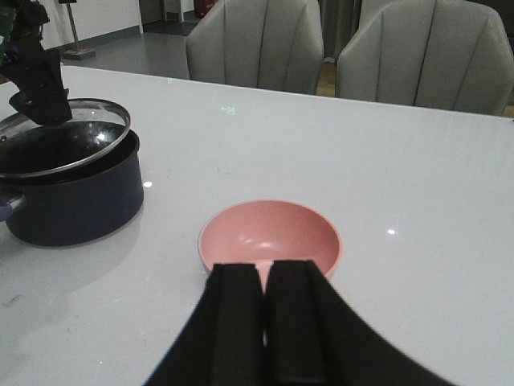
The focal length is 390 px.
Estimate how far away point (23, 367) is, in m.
0.321
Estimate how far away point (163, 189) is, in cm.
55.0
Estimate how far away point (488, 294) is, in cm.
39.1
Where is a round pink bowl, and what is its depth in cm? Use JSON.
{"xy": [261, 232], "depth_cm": 42.3}
